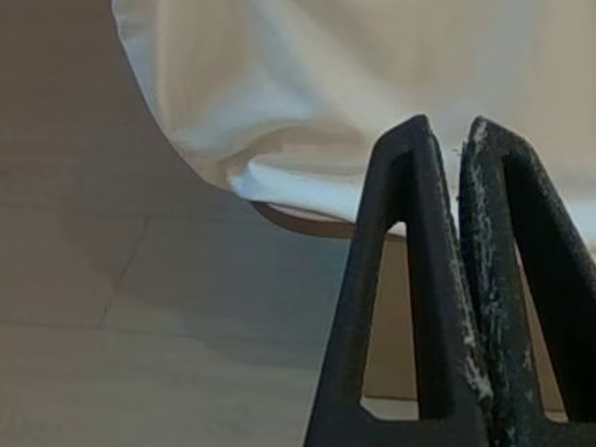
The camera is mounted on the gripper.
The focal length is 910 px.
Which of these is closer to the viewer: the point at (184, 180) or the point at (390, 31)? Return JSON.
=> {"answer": "point at (390, 31)"}
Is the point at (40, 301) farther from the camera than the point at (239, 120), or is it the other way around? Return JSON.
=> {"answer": "point at (40, 301)"}
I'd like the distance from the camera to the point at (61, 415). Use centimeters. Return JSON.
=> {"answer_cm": 97.7}
